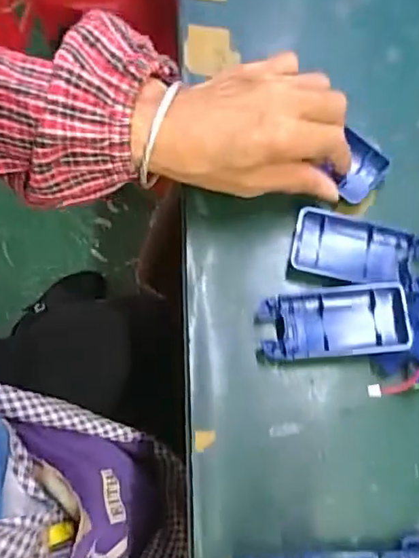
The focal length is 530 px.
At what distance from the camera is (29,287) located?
1116 millimetres

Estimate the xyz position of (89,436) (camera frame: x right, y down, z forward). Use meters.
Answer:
(-0.122, 0.166, 0.530)

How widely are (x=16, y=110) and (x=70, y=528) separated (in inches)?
14.13

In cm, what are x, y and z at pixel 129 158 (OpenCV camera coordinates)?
(-4.7, -6.7, 33.7)

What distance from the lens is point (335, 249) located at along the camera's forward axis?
378 millimetres

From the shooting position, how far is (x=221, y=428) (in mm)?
337

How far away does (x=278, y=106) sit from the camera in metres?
0.33

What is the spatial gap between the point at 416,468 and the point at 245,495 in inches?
4.40

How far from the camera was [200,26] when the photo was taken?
17.64 inches

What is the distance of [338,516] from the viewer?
1.022 ft

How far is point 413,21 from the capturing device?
0.45 m

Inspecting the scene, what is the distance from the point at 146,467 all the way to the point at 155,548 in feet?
0.28

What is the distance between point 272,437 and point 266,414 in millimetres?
16

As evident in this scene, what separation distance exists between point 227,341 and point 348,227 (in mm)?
116

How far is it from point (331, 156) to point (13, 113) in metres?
0.20

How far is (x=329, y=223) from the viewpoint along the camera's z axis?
0.38 metres

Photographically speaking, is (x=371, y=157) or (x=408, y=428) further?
(x=371, y=157)

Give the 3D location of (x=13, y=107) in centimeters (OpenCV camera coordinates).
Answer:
(-11.1, -9.3, 33.0)

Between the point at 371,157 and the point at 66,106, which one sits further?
the point at 371,157

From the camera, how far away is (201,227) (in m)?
0.39
